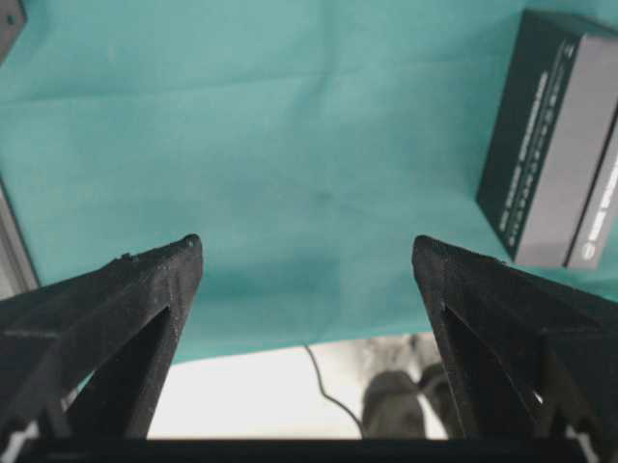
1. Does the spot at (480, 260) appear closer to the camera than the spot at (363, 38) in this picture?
Yep
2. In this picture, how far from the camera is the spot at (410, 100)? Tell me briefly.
42.7 centimetres, roughly.
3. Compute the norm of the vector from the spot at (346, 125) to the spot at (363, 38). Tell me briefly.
Just about 6.1 centimetres.
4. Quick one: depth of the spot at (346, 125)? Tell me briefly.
Roughly 43.3 centimetres.
